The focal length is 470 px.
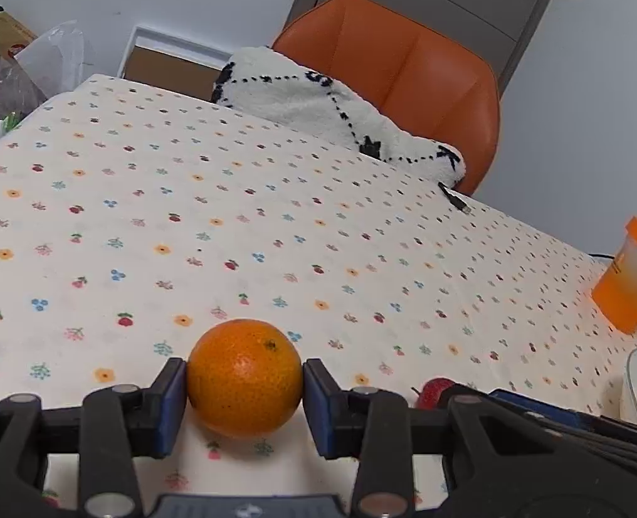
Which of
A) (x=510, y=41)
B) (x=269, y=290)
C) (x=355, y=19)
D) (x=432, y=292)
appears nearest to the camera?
(x=269, y=290)

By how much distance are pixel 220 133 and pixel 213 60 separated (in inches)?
48.97

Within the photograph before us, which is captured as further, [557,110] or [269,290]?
[557,110]

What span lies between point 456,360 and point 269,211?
151mm

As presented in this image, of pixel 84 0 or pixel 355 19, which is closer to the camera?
pixel 355 19

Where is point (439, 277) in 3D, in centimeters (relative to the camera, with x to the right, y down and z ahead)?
(8.9, 1.3, 33.6)

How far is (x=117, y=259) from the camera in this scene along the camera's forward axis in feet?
0.683

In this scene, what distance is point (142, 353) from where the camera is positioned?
0.174m

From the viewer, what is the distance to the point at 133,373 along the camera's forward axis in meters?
0.164

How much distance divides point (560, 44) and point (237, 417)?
175.4 cm

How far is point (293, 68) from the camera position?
30.53 inches

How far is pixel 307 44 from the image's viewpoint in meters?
0.824

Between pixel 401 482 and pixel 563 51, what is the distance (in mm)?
1745

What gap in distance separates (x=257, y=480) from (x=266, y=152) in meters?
0.282

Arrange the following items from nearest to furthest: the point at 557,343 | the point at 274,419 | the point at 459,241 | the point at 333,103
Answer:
the point at 274,419 → the point at 557,343 → the point at 459,241 → the point at 333,103

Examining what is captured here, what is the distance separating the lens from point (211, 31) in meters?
1.426

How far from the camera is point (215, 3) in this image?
1.369m

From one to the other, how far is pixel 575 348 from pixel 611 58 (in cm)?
128.9

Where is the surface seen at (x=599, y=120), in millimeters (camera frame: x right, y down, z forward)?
(875, -414, 1200)

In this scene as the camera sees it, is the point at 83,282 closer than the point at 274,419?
No

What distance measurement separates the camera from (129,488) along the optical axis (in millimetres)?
62

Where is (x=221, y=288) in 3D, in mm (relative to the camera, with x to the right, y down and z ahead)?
(-47, 15, 226)

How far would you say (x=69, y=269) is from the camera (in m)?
0.188
